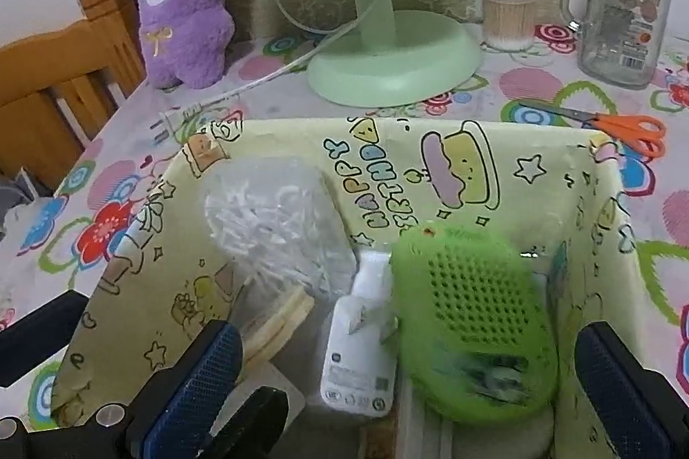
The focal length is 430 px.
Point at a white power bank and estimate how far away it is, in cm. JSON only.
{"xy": [359, 342], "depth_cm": 15.4}
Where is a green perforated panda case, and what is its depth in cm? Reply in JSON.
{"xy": [481, 321], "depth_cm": 16.3}
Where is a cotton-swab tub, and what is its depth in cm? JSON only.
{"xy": [508, 9], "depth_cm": 37.3}
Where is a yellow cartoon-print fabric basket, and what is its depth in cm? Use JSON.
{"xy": [608, 231], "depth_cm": 13.6}
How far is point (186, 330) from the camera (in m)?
0.177
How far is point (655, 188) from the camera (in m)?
0.264
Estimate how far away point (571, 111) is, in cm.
33.0
